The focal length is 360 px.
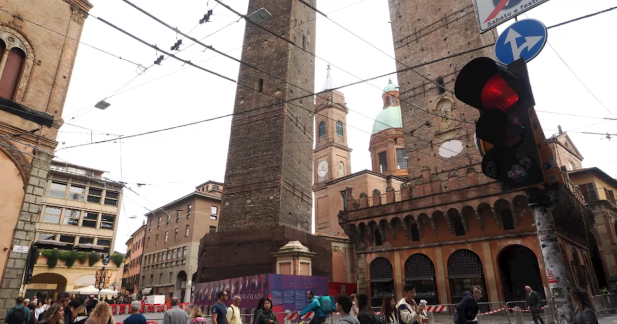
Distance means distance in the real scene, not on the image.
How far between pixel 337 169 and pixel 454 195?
30.9 metres

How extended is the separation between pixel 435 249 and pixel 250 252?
9949 mm

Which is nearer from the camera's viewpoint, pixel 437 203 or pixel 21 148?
pixel 21 148

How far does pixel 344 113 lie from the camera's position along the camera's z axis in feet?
180

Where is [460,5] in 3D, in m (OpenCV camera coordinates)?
(10.41, -10.74, 24.72)

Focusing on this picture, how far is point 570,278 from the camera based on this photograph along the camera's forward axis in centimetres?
1703

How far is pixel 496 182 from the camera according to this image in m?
17.5

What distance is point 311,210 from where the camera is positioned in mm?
25156

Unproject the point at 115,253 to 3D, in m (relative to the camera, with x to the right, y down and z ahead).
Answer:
(-20.07, 9.57, 37.53)

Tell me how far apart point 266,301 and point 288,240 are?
12.6 metres

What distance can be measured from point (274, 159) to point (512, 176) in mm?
19725

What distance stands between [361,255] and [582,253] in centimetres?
1330

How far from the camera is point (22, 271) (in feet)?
41.2

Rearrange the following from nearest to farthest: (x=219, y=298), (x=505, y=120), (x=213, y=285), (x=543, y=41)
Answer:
(x=505, y=120)
(x=543, y=41)
(x=219, y=298)
(x=213, y=285)

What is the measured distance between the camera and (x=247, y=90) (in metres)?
25.3

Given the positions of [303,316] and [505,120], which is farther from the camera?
[303,316]

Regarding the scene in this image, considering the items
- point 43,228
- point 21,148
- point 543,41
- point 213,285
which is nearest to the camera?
point 543,41

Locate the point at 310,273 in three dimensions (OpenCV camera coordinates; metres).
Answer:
(0.10, 5.19, 16.73)

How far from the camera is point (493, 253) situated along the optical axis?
1748 cm

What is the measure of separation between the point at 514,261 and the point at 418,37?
648 inches

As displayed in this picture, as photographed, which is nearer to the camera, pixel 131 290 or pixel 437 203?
pixel 437 203

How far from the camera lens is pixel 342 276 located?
105 feet

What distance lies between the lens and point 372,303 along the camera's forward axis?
20078mm
